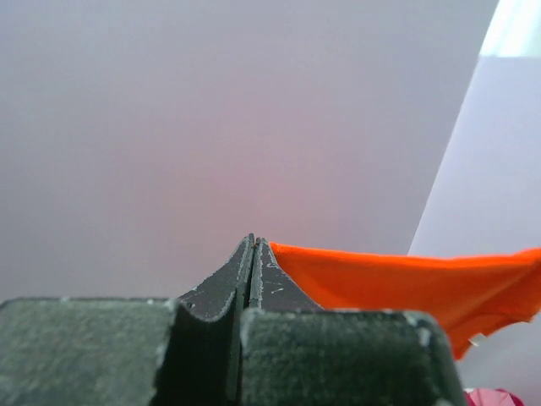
The spot at (370, 13) sits 69.5 centimeters from the camera.
The picture puts the spot at (495, 345) at a depth of 82.5 centimeters.
The spot at (535, 124) sits 75.2 centimeters from the camera.
The spot at (427, 140) appears at a camera distance of 90.5 centimeters.
In the depth comparison of the spot at (62, 93) and the spot at (362, 151), the closer one is the spot at (62, 93).
